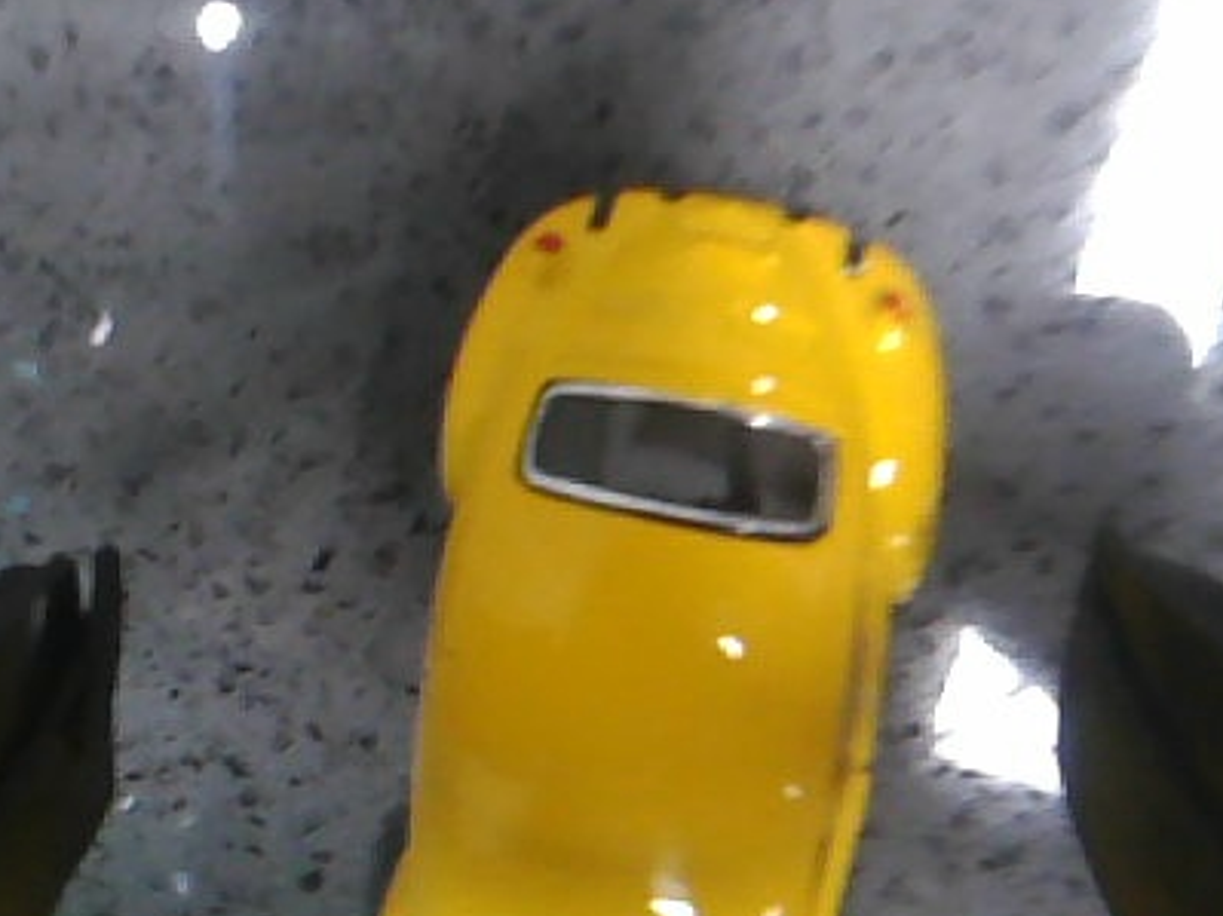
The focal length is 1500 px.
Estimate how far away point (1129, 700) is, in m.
0.10
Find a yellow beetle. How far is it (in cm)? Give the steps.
Pixel: (697, 427)
Edges: (434, 636), (877, 701)
Apparent size = sqrt((877 - 434)**2 + (701 - 636)**2) = 448 px
Actual size ~ 3.3 cm
Distance = focal length * actual size / apparent size = 1500 * 3.3 / 448 = 11.0 cm
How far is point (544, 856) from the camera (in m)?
0.11
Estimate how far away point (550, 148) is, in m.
0.16
